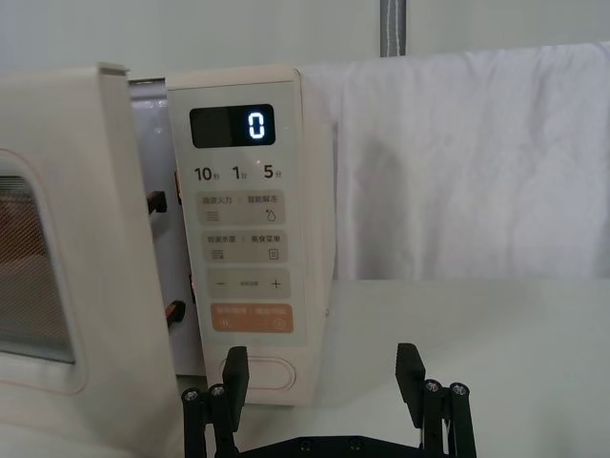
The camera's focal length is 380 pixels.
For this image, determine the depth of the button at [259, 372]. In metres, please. Approx. 0.274 metres
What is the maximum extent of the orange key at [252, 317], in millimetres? Approx. 57 millimetres
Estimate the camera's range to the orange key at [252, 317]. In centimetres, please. Approx. 26.1 centimetres
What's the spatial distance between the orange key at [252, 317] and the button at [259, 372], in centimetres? Approx. 4.6 centimetres
